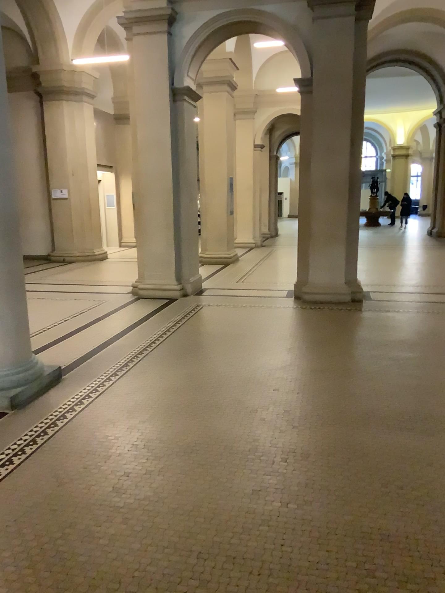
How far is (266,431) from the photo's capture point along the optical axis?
3.28 m

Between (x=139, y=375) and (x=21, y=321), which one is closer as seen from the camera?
(x=21, y=321)

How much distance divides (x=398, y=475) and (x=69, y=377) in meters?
2.76

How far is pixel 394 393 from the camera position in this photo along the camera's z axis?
384 centimetres

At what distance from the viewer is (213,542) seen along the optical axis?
2.22 metres

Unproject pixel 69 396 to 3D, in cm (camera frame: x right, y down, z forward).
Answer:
(-120, 84, 387)

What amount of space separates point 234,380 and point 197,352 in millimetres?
781

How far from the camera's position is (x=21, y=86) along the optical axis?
13.6 ft

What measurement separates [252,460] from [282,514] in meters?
0.52

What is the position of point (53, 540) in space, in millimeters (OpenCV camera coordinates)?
(-770, 1144, 2250)

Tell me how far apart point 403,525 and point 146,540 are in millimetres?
1207

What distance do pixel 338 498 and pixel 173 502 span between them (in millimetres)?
846

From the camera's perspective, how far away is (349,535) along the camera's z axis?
226cm

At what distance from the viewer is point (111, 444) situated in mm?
3111

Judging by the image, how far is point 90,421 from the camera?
135 inches

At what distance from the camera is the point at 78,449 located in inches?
121

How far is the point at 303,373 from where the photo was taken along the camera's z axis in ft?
14.1

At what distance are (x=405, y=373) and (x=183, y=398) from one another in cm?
195

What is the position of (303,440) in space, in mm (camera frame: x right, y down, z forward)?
(525, 960, 3141)
